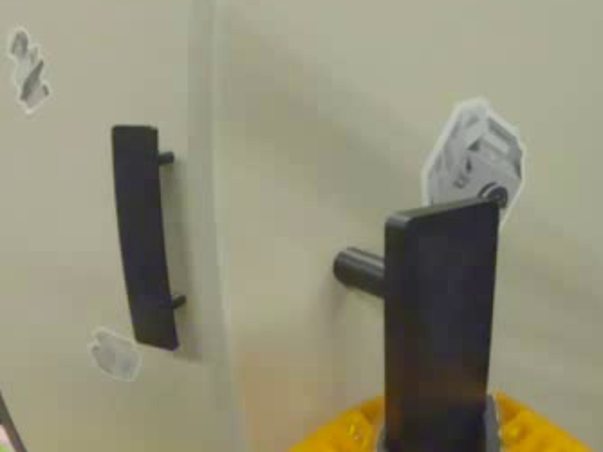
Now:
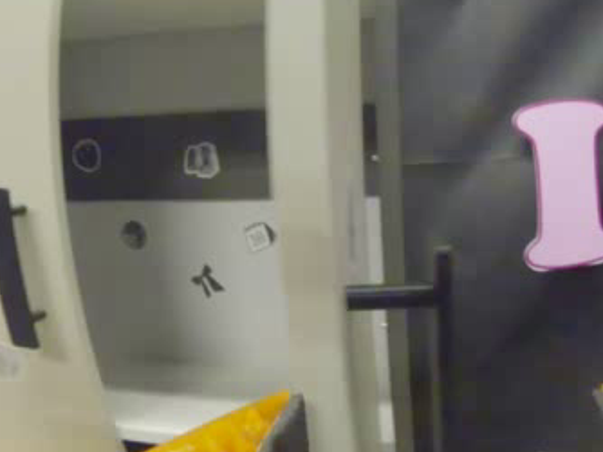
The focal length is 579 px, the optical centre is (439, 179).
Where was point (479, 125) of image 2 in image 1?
out of view
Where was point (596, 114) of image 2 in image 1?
out of view
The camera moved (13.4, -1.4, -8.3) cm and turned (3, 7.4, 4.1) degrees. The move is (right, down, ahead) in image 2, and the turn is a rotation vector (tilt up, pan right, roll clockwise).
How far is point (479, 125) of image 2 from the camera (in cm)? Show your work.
Same point in image 1: out of view, so can't triangulate
Depth ~ 95.4 cm
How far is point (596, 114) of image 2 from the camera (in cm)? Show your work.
Same point in image 1: out of view, so can't triangulate
Depth ~ 95.8 cm
